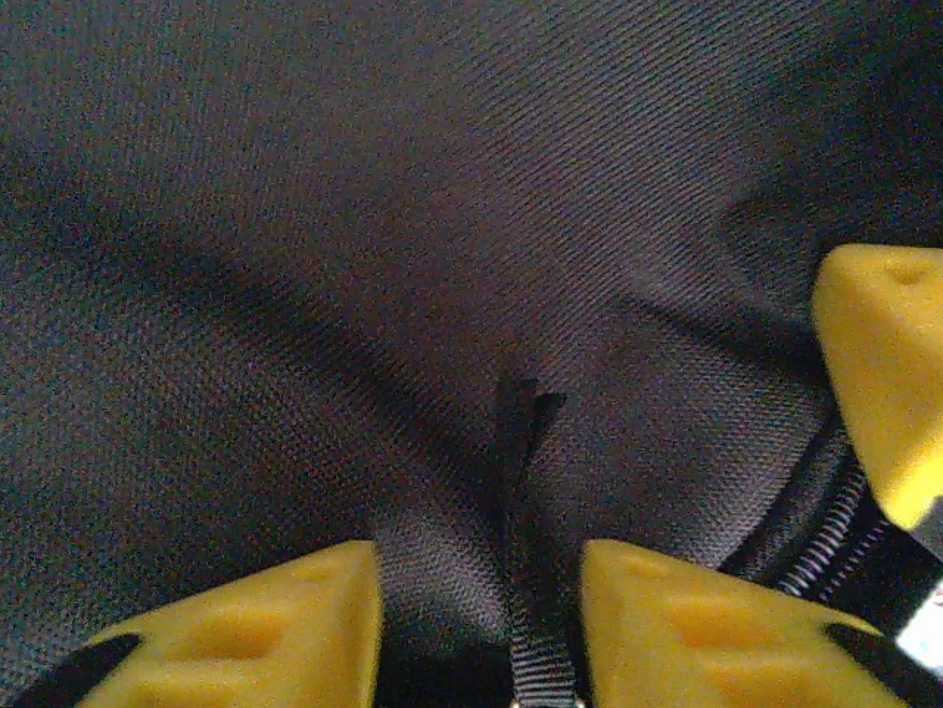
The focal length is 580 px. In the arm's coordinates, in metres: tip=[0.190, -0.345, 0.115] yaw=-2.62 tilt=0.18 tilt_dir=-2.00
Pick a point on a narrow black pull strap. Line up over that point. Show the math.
Narrow black pull strap: at (531, 651)
Spot straight below the gripper: (476, 534)
Gap right in the image ≈ 0.006 m
Gap up in the image ≈ -0.013 m
Image right, in the arm's axes = (cos(yaw), sin(yaw)) = (cos(-2.62), sin(-2.62)) = (-0.867, -0.498)
Image up, in the arm's axes = (-sin(yaw), cos(yaw)) = (0.498, -0.867)
Move = gap right * image right + gap up * image up = 0.006 * (-0.867, -0.498) + (-0.013) * (0.498, -0.867) = (-0.012, 0.008) m
New position = tip + move = (0.190, -0.345) + (-0.012, 0.008) = (0.178, -0.337) m
Length of the move = sqrt((-0.012)^2 + 0.008^2) = 0.014 m
Lined up before moving (within 0.02 m)? 0.014 < 0.02, so yes
